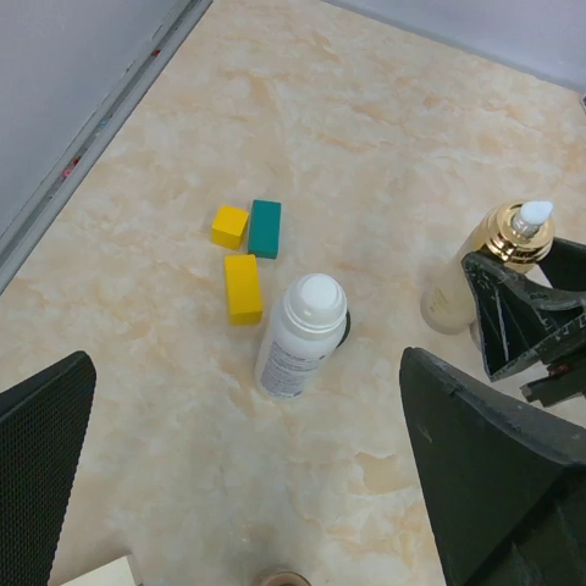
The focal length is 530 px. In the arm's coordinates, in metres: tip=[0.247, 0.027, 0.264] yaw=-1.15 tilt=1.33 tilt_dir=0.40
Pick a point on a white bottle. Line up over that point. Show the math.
White bottle: at (308, 314)
Spot straight below the gripper: (220, 478)
Gap right in the image ≈ 0.039 m
Gap up in the image ≈ 0.062 m
Image right, in the arm's axes = (cos(yaw), sin(yaw)) = (cos(-1.15), sin(-1.15)) = (0.408, -0.913)
Image up, in the arm's axes = (-sin(yaw), cos(yaw)) = (0.913, 0.408)
Move = gap right × image right + gap up × image up = 0.039 × (0.408, -0.913) + 0.062 × (0.913, 0.408) = (0.073, -0.010) m
Goal = tip + move = (0.247, 0.027) + (0.073, -0.010) = (0.320, 0.017) m
Length of the move = √(0.073² + (-0.010)²) = 0.074 m
Lined up before the move (within 0.02 m)? 0.074 ≥ 0.02, so no
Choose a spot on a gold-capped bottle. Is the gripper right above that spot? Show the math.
Gold-capped bottle: at (513, 235)
Spot straight below the gripper: (220, 478)
Gap right in the image ≈ 0.165 m
Gap up in the image ≈ 0.118 m
Image right, in the arm's axes = (cos(yaw), sin(yaw)) = (cos(-1.15), sin(-1.15)) = (0.408, -0.913)
Image up, in the arm's axes = (-sin(yaw), cos(yaw)) = (0.913, 0.408)
Move = gap right × image right + gap up × image up = 0.165 × (0.408, -0.913) + 0.118 × (0.913, 0.408) = (0.175, -0.103) m
Goal = tip + move = (0.247, 0.027) + (0.175, -0.103) = (0.422, -0.076) m
Length of the move = √(0.175² + (-0.103)²) = 0.203 m
Lined up (within 0.02 m)? 0.203 ≥ 0.02, so no
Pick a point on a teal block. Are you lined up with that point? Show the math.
Teal block: at (265, 225)
Spot straight below the gripper: (220, 478)
Gap right in the image ≈ 0.034 m
Gap up in the image ≈ 0.203 m
Image right, in the arm's axes = (cos(yaw), sin(yaw)) = (cos(-1.15), sin(-1.15)) = (0.408, -0.913)
Image up, in the arm's axes = (-sin(yaw), cos(yaw)) = (0.913, 0.408)
Move = gap right × image right + gap up × image up = 0.034 × (0.408, -0.913) + 0.203 × (0.913, 0.408) = (0.199, 0.052) m
Goal = tip + move = (0.247, 0.027) + (0.199, 0.052) = (0.446, 0.079) m
Length of the move = √(0.199² + 0.052²) = 0.206 m
Lined up (within 0.02 m)? 0.206 ≥ 0.02, so no
